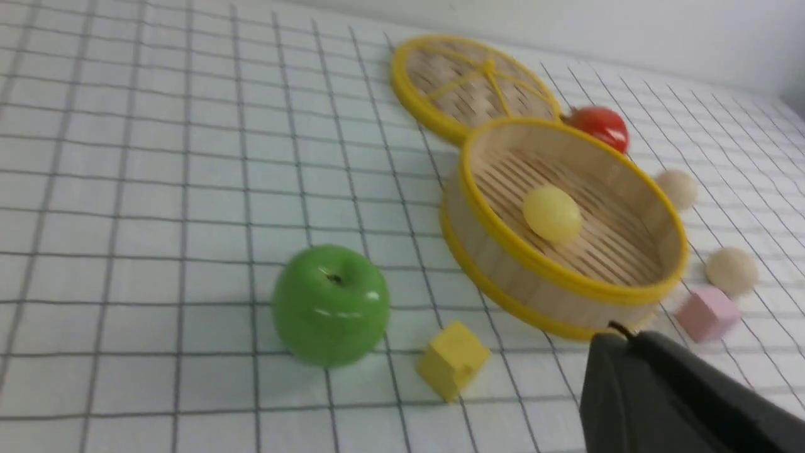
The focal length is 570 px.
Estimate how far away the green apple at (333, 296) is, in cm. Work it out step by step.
Actual span ≈ 8.0 cm
Edge pixels: (313, 364), (348, 249)
Apparent span = √((348 − 313)² + (364 − 249)²) = 120 px
Depth = focal length × actual span ÷ apparent span = 570 × 8.0 ÷ 120 = 38.0 cm
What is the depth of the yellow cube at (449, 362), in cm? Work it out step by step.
Actual span ≈ 4.8 cm
Edge pixels: (429, 384), (475, 337)
Apparent span = √((475 − 429)² + (384 − 337)²) = 66 px
Depth = focal length × actual span ÷ apparent span = 570 × 4.8 ÷ 66 = 41.5 cm
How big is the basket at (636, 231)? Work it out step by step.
Actual span ≈ 20.5 cm
Edge pixels: (460, 158), (659, 300)
Apparent span = √((659 − 460)² + (300 − 158)²) = 244 px
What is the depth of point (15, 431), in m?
0.316
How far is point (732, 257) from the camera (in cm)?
58.9
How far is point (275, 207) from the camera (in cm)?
49.0
